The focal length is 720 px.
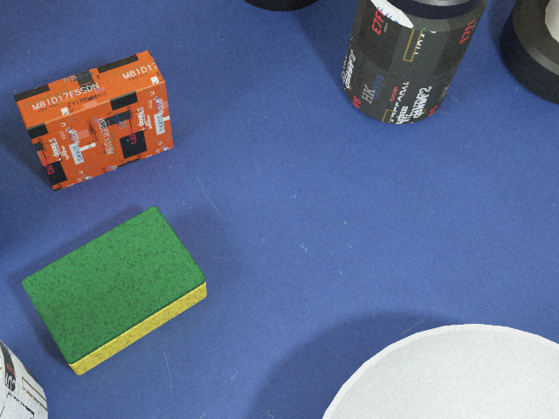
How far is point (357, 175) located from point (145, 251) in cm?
15.6

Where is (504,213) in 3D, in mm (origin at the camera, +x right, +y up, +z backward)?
(149, -3, -481)

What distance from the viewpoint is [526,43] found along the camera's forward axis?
0.51 m

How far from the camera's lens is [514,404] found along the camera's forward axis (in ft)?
1.30

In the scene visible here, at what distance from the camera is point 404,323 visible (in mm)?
441

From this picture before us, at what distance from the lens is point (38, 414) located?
377mm

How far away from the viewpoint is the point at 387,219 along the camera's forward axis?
1.552 feet

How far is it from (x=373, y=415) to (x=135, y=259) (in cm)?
16.0

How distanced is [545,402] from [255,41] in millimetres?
316

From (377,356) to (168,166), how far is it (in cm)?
20.4

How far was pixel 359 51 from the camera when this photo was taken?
466mm

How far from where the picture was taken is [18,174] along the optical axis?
471 millimetres

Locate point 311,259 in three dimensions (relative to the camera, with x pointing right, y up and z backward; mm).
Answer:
(20, -32, -456)

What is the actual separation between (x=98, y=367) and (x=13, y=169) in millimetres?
150

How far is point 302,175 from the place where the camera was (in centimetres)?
48.5

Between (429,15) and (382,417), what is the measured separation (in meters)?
0.23

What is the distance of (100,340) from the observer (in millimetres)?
392

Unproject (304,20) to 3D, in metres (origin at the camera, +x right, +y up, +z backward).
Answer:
(0.019, 0.144, -0.547)
